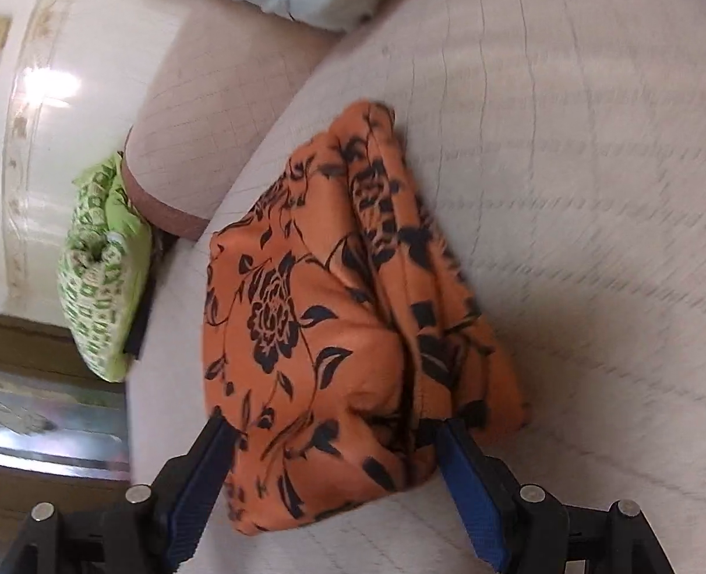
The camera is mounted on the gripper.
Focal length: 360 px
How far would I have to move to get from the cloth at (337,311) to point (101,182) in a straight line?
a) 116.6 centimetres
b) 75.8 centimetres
b
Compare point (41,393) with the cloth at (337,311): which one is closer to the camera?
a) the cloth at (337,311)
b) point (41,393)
a
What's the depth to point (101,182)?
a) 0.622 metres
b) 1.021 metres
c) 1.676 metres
a
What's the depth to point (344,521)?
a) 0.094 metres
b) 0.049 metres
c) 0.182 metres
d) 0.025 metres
c
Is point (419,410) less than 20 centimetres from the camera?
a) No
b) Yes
b
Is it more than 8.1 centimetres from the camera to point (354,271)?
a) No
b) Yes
b
